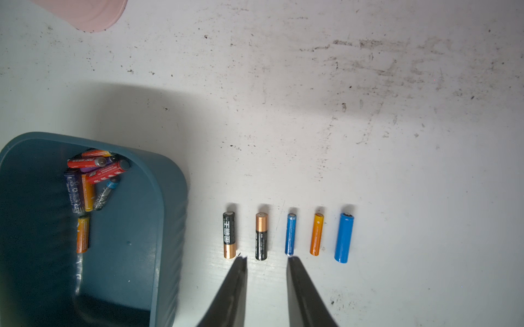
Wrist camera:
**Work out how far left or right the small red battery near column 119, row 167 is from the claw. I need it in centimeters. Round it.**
17 centimetres left

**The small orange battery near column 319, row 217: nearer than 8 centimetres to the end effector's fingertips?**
no

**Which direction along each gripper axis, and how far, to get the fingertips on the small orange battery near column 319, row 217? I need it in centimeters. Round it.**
6 centimetres right; 5 centimetres down; 9 centimetres forward

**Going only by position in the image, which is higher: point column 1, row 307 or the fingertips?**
the fingertips

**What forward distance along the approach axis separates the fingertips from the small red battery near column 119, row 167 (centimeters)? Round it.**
12 centimetres

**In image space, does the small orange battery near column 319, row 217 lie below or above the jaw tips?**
above

